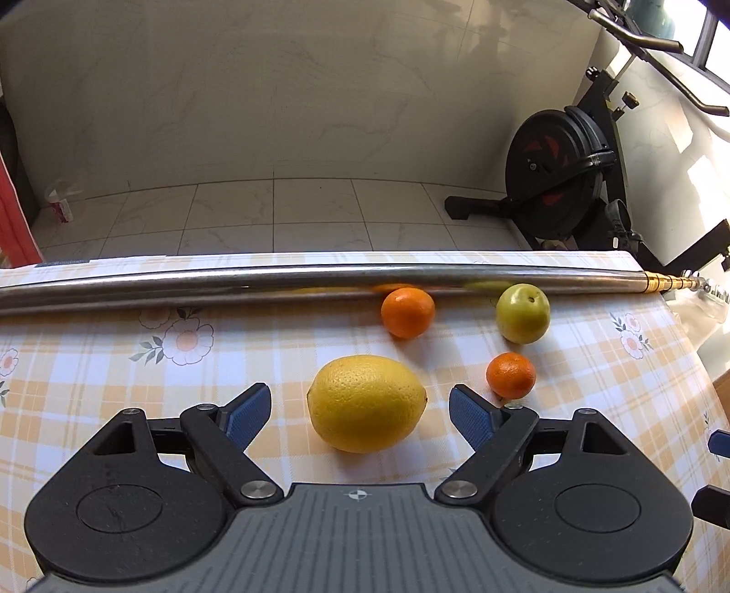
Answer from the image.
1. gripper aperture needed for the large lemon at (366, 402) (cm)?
Maybe 6.3 cm.
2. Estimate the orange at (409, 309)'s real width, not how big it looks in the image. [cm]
Around 3.8 cm, I'd say.
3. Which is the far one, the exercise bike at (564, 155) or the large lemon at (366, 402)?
It would be the exercise bike.
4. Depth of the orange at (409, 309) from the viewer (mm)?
The camera is 232 mm from the orange at (409, 309).
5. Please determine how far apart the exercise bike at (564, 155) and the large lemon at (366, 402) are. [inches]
43.6 in
